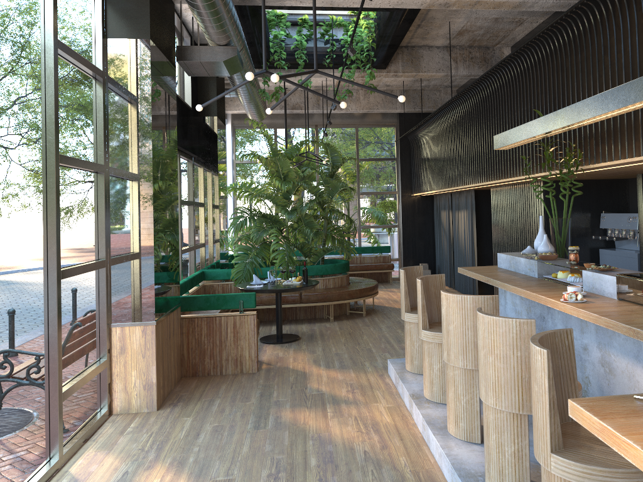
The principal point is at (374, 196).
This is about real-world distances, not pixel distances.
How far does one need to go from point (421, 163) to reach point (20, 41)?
369 inches

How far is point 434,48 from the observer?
371 inches

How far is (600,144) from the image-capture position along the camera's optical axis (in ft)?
16.4

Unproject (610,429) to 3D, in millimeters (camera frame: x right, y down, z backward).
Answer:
(673, 665, -1589)

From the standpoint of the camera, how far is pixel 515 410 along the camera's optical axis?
9.32 feet

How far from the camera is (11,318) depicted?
3326 millimetres

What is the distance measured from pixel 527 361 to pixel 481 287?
7.68 metres

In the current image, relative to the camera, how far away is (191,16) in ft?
25.1

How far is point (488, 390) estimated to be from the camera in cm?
297

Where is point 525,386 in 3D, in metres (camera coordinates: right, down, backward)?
(0.76, 0.96, -2.82)

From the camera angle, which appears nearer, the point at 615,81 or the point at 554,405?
the point at 554,405

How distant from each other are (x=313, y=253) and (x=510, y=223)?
131 inches

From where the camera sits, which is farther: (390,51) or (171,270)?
(390,51)

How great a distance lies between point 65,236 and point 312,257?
5.61m

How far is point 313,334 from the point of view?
7.72 metres

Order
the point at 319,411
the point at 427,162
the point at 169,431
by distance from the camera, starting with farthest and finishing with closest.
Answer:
the point at 427,162 > the point at 319,411 > the point at 169,431

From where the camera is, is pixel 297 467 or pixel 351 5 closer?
pixel 297 467

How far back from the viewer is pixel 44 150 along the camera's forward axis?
3816mm

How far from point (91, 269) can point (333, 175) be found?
18.6 ft

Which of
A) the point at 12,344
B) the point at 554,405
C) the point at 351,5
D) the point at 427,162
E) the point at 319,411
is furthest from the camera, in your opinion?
the point at 427,162

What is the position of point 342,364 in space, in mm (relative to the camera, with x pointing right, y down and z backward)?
(-352, 1862, -6156)

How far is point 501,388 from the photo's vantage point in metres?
2.89

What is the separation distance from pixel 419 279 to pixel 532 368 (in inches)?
88.9
